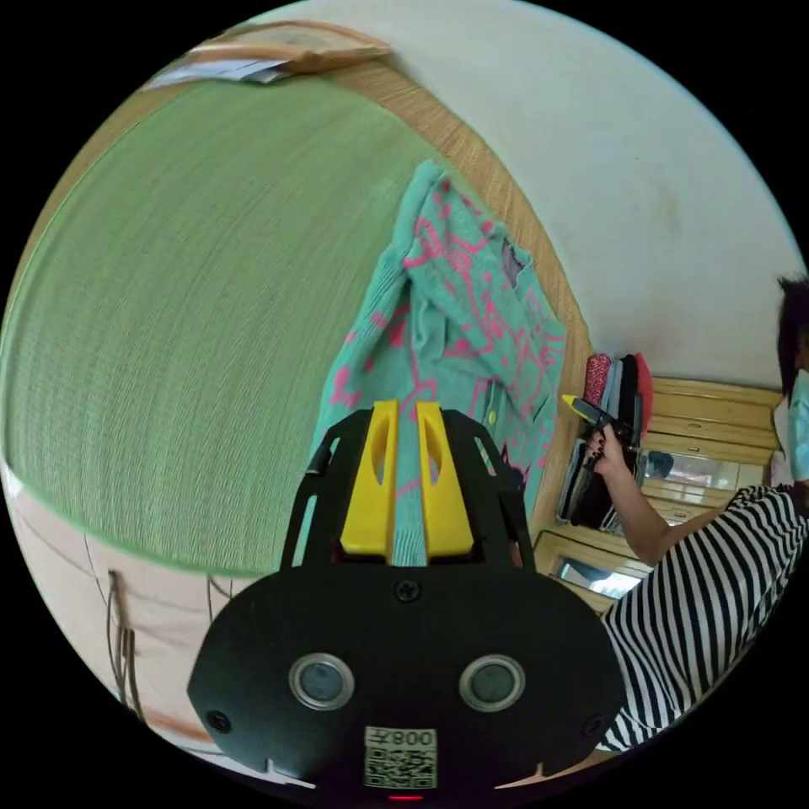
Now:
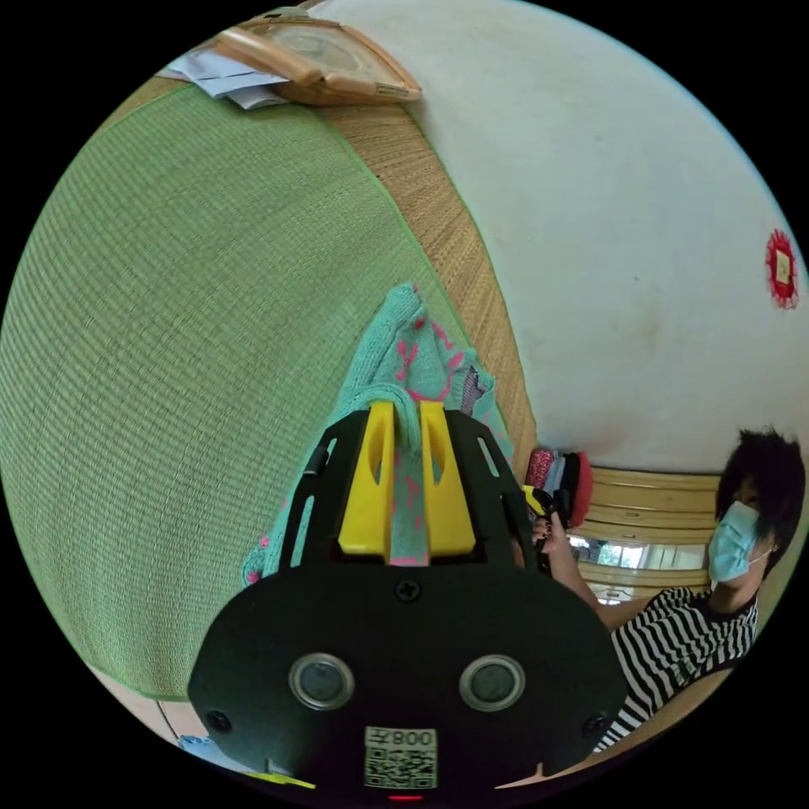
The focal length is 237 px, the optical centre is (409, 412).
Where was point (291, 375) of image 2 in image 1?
[353, 217]
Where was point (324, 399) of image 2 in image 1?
[382, 235]
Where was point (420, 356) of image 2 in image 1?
[454, 212]
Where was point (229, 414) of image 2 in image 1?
[309, 236]
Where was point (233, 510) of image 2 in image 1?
[311, 309]
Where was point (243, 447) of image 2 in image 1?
[321, 259]
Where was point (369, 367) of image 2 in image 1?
[413, 206]
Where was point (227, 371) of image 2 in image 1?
[306, 211]
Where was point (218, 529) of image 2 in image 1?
[296, 326]
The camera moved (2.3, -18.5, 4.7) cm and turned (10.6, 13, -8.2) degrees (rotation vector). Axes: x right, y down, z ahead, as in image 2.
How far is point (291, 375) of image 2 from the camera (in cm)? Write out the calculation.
Same point in image 1: (353, 217)
Lens distortion: too large to triangulate
Depth ≈ 22.5 cm
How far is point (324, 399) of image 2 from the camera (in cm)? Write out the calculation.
Same point in image 1: (382, 235)
Lens distortion: too large to triangulate
Depth ≈ 25.8 cm
